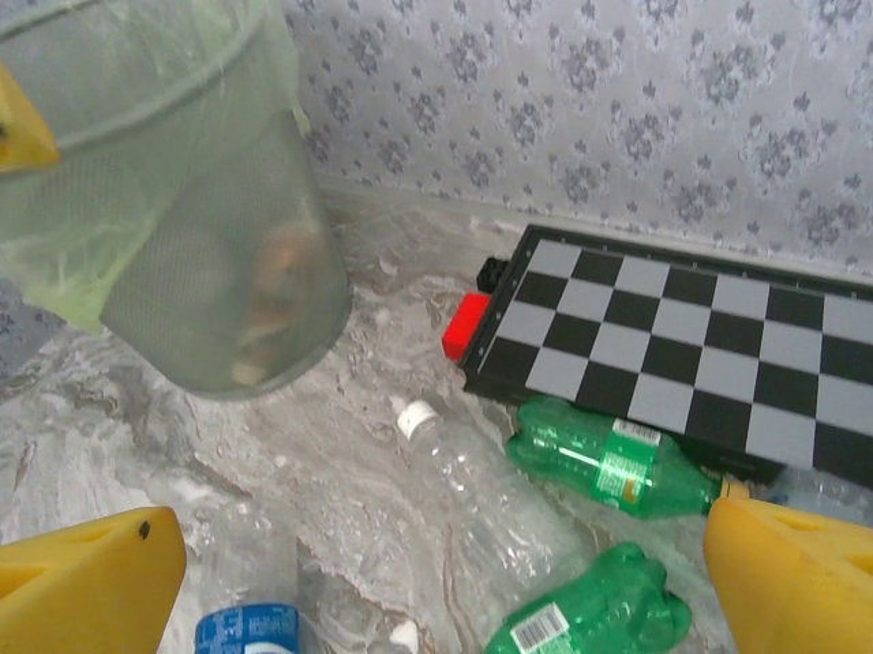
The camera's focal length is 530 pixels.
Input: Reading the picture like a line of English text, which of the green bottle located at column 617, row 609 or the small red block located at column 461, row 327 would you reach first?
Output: The small red block
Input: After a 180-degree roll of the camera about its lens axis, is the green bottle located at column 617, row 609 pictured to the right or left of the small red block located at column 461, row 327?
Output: Left
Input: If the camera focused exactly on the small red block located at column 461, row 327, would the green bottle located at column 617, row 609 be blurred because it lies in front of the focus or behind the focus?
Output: In front of the focus
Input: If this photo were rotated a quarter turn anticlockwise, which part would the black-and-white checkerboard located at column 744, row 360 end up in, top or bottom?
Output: Top
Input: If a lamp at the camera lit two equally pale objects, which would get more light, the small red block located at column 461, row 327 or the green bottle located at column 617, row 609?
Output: The green bottle
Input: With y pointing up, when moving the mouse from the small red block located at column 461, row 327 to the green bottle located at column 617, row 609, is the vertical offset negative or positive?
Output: Negative
